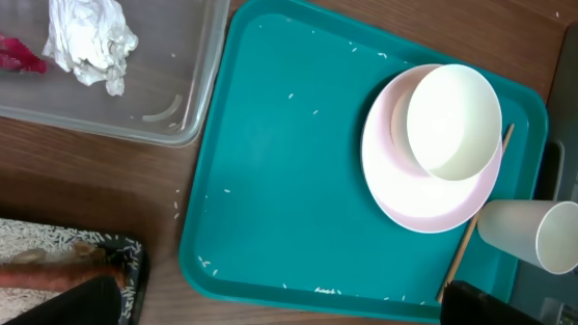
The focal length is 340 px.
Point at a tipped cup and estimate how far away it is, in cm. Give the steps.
Pixel: (535, 235)
Edges: (532, 264), (534, 201)
Apparent span = √((534 − 532)² + (264 − 201)²) = 63 px
Physical span ≈ 6.7 cm
Depth = focal length × physical span / apparent span = 340 × 6.7 / 63 = 36.2 cm
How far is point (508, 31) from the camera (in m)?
0.42
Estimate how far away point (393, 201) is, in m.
0.38
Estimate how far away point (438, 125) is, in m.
0.39
